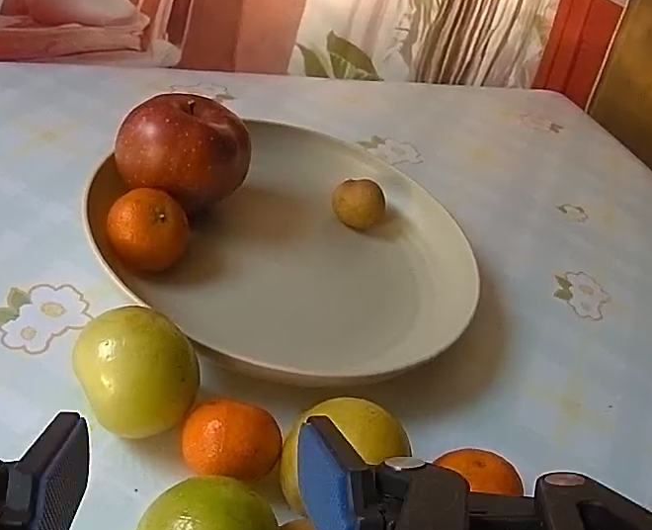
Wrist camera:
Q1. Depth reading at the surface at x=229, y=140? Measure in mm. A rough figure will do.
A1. 336 mm

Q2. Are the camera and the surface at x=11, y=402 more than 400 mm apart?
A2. no

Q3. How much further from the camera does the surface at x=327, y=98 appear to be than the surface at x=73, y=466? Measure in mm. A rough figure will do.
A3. 413 mm

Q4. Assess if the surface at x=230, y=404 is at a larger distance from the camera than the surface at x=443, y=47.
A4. no

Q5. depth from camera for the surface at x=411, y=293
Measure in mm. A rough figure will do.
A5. 356 mm

